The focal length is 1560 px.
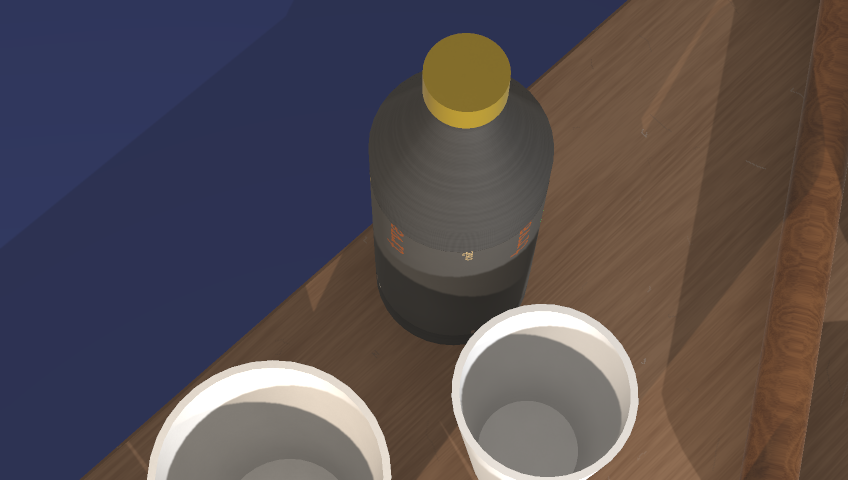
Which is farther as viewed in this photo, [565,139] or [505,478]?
[565,139]

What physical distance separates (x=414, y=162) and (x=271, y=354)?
175mm

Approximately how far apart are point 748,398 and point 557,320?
131mm

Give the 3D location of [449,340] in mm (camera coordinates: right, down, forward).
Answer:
(11, 45, 700)

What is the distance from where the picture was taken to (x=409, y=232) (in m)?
0.591

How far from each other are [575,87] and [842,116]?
12.5 cm

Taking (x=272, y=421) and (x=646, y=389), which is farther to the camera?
(x=646, y=389)

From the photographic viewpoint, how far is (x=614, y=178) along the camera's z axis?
0.736 metres

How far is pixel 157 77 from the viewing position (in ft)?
4.892

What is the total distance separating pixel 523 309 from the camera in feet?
1.999

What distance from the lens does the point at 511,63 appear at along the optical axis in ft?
4.919

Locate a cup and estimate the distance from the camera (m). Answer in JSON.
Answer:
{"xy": [543, 395], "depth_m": 0.685}

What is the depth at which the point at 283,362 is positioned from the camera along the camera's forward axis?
60.0 cm

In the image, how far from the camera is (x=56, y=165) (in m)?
1.458

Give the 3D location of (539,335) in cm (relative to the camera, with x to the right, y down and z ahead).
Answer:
(4.7, 3.8, 63.0)

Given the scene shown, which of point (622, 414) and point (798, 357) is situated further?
point (798, 357)

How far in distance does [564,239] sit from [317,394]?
167mm

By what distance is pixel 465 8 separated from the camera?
152.0 centimetres
